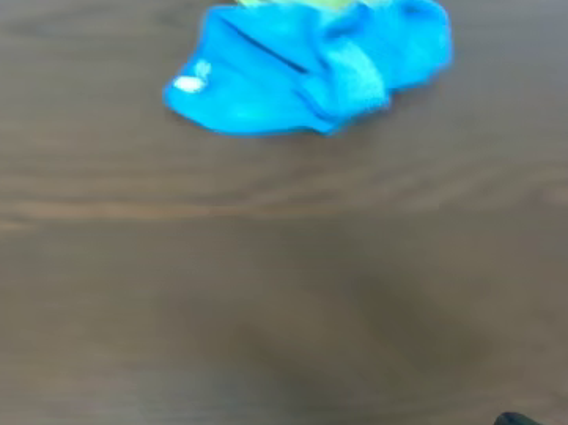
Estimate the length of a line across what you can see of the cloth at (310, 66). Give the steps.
Real span ≈ 23.9 cm
Edges: (176, 77), (451, 56)
Span in the image = √((451 - 176)² + (77 - 56)²) = 276 px
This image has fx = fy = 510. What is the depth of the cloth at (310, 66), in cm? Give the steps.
Distance from the camera = focal length × real span / span in the image = 510 × 23.9 / 276 = 44.2 cm
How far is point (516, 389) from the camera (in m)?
0.29
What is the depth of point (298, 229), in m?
0.35
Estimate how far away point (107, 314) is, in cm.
31.1
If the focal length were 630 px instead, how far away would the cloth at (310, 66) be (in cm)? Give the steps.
Distance from the camera = focal length × real span / span in the image = 630 × 23.9 / 276 = 54.6 cm
